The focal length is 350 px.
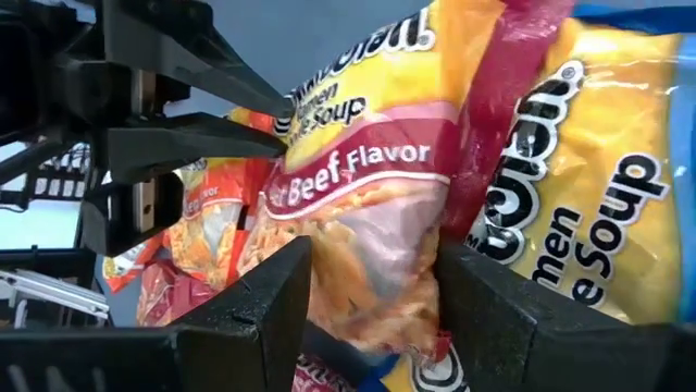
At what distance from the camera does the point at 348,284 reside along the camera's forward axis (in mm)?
105

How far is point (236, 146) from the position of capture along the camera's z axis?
6.44 inches

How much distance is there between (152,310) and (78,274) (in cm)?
37.0

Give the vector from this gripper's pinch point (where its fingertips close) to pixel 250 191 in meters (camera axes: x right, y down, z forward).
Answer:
(-0.063, -0.020, 0.085)

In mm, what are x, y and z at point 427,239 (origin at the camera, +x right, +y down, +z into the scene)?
(22, 12, 98)

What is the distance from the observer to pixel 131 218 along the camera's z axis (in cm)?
19.1

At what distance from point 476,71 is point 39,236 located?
1816 millimetres

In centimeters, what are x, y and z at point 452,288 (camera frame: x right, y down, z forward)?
(2.7, 2.4, 9.0)

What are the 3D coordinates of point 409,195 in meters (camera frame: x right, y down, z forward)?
(0.017, 0.000, 0.097)

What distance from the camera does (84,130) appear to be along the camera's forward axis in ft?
0.529

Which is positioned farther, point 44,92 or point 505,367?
point 44,92

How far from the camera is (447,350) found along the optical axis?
10.1 centimetres

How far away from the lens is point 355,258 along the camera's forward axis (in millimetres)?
103

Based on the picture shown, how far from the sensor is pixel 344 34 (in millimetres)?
181

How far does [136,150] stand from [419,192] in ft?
0.453

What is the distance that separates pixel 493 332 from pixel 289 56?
191mm

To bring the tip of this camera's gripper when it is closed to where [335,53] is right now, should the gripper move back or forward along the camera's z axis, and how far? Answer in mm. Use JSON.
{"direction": "forward", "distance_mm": 75}

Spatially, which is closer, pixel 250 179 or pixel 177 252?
pixel 250 179

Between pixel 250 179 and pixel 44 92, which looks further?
pixel 250 179

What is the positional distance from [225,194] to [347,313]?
12.0cm

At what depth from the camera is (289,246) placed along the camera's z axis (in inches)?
3.79

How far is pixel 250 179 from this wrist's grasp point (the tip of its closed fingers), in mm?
110

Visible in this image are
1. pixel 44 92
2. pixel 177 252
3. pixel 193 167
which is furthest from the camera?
pixel 177 252

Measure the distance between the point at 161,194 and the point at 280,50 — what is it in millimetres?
112

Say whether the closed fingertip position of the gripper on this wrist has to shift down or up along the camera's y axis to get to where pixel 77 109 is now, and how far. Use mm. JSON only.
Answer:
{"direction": "up", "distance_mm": 54}

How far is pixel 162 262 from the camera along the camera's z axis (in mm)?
270

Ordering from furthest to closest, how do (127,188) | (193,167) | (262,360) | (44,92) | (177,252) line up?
(177,252) → (193,167) → (127,188) → (44,92) → (262,360)
